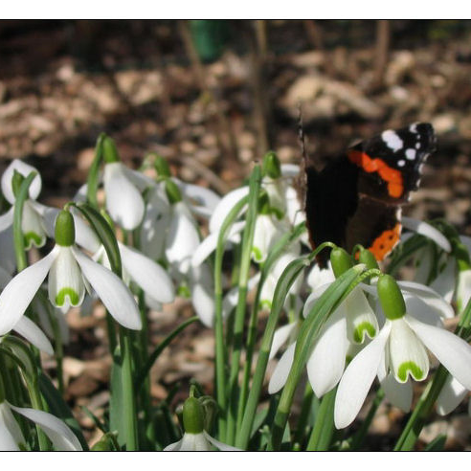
Input: the depth at the green stem at (219, 321) (mm)? No need to be exact. Reply in plain English.
Output: I'd estimate 265 mm.
Input: please estimate depth for the snowdrop flower at (405, 355)
[mm] No need to be exact. Reply in plain English.
Output: It's roughly 219 mm from the lens.
